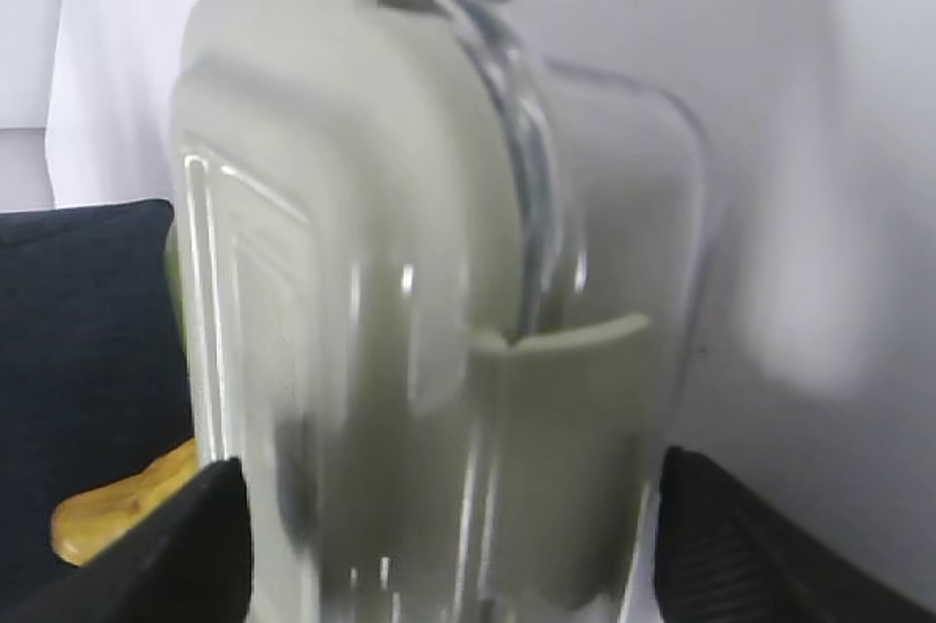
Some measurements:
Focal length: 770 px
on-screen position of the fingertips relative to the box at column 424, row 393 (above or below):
below
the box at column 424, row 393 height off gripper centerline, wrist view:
3.2 centimetres up
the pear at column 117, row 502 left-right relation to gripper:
left
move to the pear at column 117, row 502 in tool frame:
12.2 centimetres left, then 9.9 centimetres down, then 14.3 centimetres forward
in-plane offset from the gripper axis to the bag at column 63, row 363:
15.8 centimetres left, then 6.7 centimetres down
